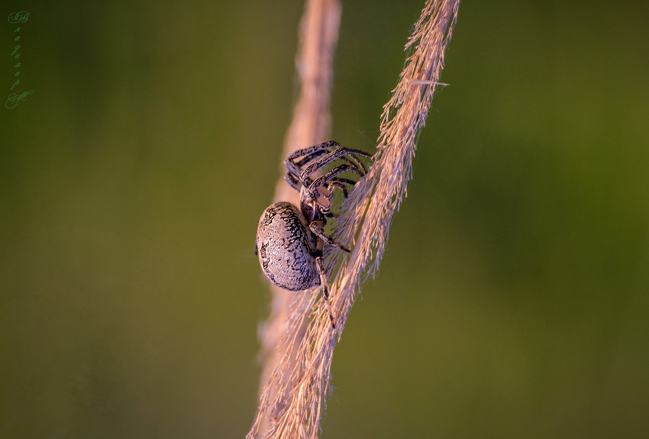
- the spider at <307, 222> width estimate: 8 mm.
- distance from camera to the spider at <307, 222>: 42 mm.
